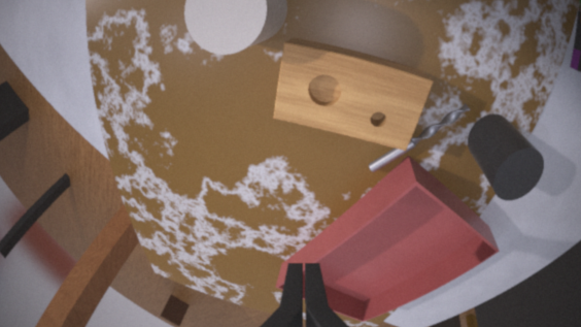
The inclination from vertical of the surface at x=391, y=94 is 90 degrees.
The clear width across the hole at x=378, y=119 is 0.3 in.
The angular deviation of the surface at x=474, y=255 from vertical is 0 degrees.
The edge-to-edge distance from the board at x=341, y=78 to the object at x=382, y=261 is 0.6 in.
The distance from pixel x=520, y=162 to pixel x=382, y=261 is 5.1 in.
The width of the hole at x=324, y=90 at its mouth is 0.5 in.
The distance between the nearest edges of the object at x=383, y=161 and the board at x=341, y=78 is 0.2 in.
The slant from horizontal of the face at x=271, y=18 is 90 degrees.
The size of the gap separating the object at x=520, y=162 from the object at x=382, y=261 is 1.0 in.
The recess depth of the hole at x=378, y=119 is 0.3 in.
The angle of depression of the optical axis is 54 degrees.
